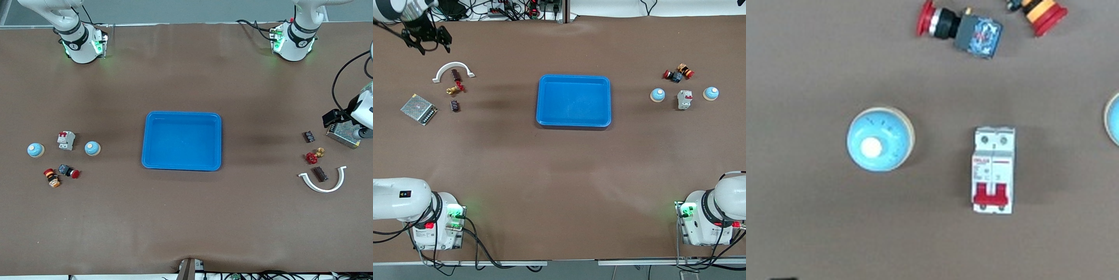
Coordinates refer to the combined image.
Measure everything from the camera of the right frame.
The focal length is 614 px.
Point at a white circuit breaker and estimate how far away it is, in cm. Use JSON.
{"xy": [991, 170], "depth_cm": 54.7}
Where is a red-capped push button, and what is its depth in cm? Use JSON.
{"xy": [963, 27], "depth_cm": 57.1}
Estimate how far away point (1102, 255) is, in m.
0.617
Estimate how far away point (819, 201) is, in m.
0.622
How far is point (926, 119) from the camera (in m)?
0.610
